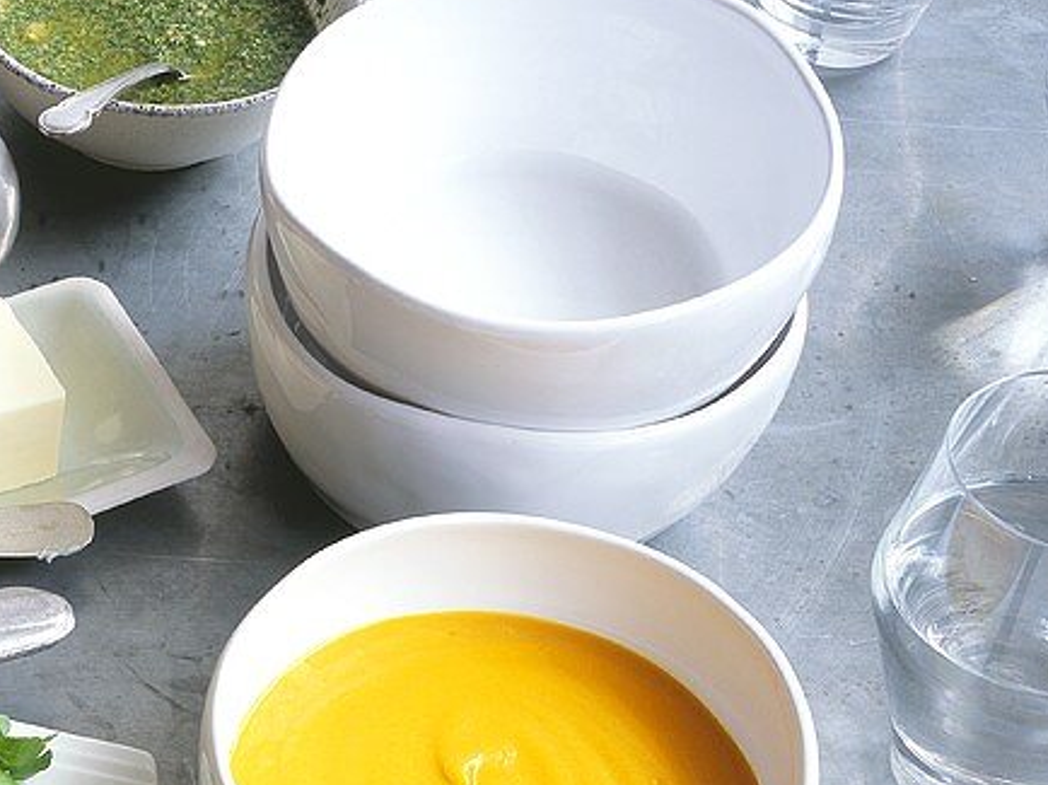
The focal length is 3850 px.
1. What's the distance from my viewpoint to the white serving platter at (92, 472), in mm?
1038
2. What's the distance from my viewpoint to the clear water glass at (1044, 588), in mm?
995
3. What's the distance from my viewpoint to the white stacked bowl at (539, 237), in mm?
1062
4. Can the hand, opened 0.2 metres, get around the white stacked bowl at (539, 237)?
yes
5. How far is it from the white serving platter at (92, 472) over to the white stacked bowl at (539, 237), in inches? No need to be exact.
6
